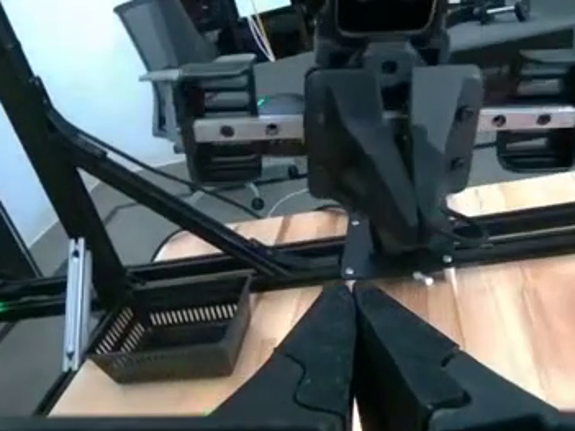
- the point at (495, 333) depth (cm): 47.6
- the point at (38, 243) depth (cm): 304.5
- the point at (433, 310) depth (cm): 52.8
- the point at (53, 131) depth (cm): 58.5
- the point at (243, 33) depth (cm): 311.9
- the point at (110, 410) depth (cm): 52.6
